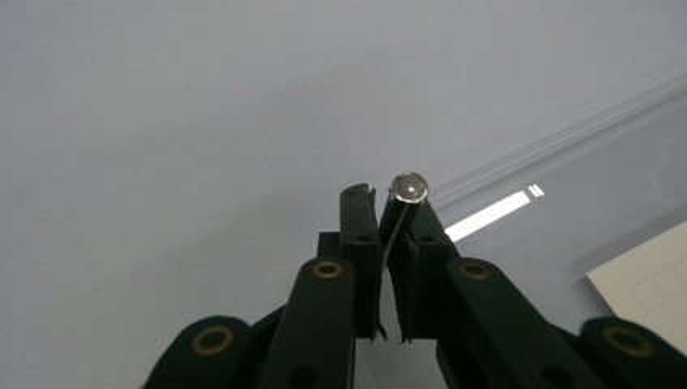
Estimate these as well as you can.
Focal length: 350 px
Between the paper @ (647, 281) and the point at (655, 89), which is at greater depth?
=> The point at (655, 89).
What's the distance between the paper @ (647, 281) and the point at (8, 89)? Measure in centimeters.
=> 28.1 cm.
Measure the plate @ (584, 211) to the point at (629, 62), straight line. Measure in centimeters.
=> 10.1 cm.
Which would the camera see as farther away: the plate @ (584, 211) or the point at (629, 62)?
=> The point at (629, 62).
